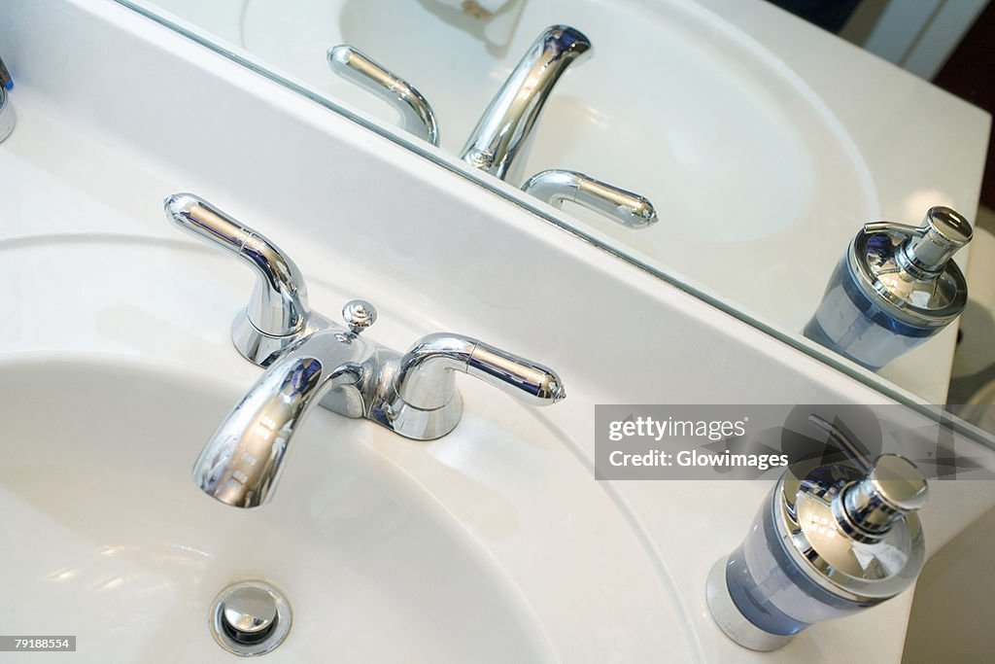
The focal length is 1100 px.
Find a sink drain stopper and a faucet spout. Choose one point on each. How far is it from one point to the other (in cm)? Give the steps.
Sink drain stopper: at (250, 618), depth: about 74.2 cm
Faucet spout: at (279, 415), depth: about 62.4 cm
Gap in the image plane: about 15.2 cm
Depth gap = 74.2 - 62.4 = 11.8 cm
Total distance = sqrt(gap in the image plane^2 + depth gap^2) = sqrt(15.2^2 + 11.8^2) = 19.2 cm
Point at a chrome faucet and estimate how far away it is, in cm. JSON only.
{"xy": [329, 367], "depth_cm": 67.2}
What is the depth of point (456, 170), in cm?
76.1
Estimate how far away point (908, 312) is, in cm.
68.5
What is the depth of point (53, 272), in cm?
75.7
